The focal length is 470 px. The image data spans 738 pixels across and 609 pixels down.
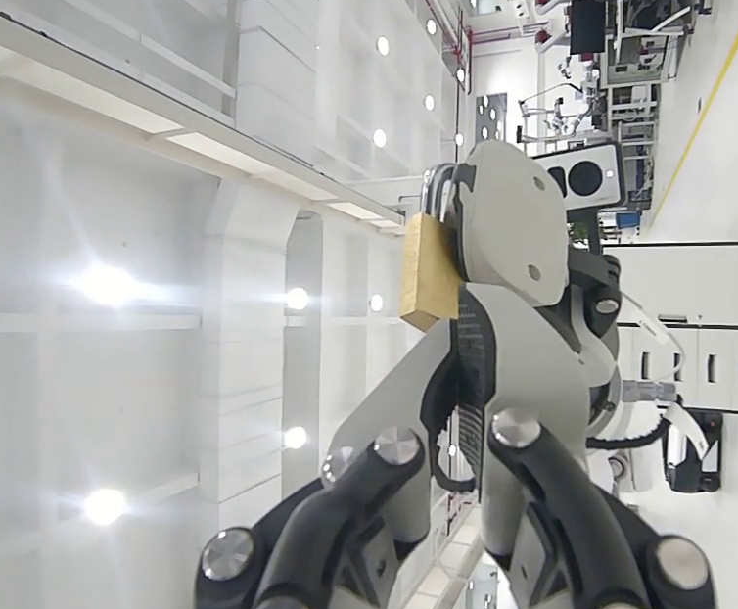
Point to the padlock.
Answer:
(429, 268)

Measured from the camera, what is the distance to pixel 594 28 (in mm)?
3858

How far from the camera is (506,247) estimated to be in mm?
146

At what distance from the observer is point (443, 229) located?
149 mm

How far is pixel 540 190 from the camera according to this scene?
6.52 inches

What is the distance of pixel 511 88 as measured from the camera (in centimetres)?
604.3

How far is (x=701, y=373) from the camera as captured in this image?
5.920 feet

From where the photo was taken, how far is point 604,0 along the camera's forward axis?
10.938 feet
